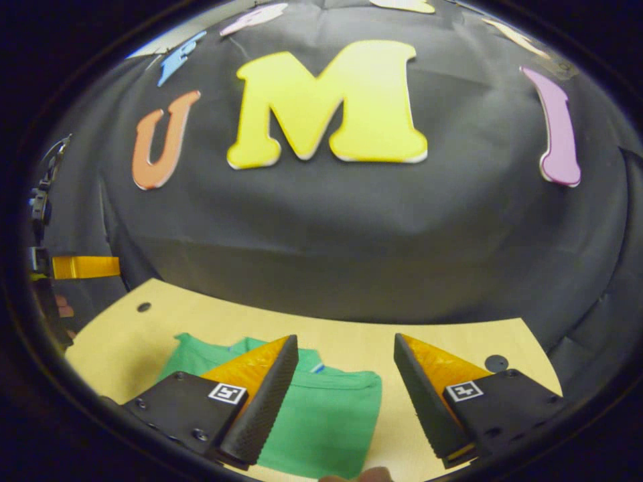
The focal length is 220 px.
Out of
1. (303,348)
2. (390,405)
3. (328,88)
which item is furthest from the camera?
(303,348)

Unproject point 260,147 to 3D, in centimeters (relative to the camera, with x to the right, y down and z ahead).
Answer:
(-10.8, -18.1, 32.3)

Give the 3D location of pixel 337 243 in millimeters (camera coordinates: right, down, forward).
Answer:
(26, 4, 353)

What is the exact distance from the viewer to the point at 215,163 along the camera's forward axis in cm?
35.6

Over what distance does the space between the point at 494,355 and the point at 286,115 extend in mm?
626

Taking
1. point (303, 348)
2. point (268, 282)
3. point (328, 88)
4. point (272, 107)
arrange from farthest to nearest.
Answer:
point (268, 282), point (303, 348), point (272, 107), point (328, 88)

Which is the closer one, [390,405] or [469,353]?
[390,405]

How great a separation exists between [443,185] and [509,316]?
1.369ft

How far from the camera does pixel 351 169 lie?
0.300 metres

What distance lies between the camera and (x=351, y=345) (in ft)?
1.176

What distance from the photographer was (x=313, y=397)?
23.6 centimetres

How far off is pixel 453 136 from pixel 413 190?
119mm

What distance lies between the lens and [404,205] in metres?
0.298

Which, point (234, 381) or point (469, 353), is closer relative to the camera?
point (234, 381)

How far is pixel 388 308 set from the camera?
0.399m

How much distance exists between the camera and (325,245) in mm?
360

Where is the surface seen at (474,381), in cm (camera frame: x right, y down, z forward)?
(6.3, 6.8, 5.3)

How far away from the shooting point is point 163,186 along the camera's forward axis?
407 millimetres

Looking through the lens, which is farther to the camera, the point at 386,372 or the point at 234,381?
the point at 386,372

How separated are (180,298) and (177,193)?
0.324 metres

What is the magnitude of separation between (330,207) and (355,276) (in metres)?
0.147

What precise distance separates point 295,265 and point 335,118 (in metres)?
0.295

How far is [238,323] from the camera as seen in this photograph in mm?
419
